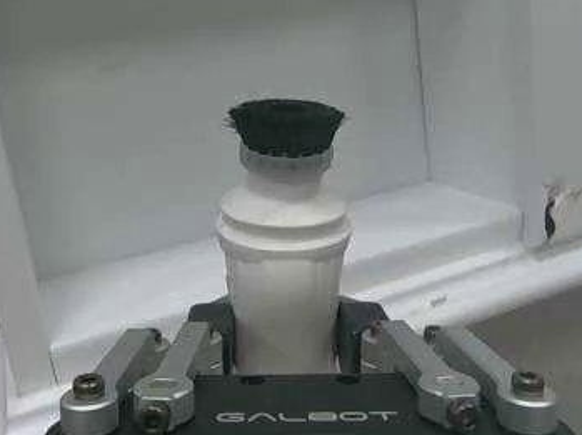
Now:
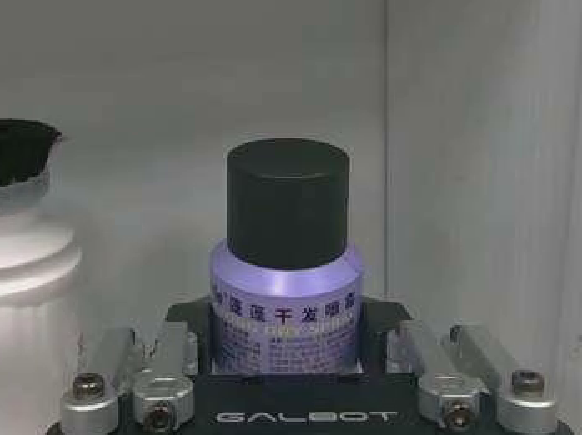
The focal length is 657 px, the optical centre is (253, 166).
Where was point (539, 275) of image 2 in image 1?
[488, 27]
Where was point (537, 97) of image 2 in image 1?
out of view
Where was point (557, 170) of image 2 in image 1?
out of view
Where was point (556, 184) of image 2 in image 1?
out of view
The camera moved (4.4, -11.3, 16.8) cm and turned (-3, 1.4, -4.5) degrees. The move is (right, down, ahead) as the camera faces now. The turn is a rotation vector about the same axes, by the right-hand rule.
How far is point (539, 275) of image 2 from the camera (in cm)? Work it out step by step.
In image 1: (488, 27)
Lens distortion: small
Without the rotation = (488, 27) rotated by (3, -1.4, 4.5) degrees = (484, 10)
Parallax in y = 10 - 275 = -265 px
Pixels from centre = 10 - 166 = -156 px
Depth = (focal length · move down - pixels from centre · move ahead) / parallax = (657 · (-11.3) - (-156) · 16.8) / (-265) = (-7424.1 - (-2620.8)) / (-265) = -4803.3 / (-265) = 18.1 cm
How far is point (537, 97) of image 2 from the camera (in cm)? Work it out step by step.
In image 1: out of view, so can't triangulate
Depth ≈ 17.4 cm
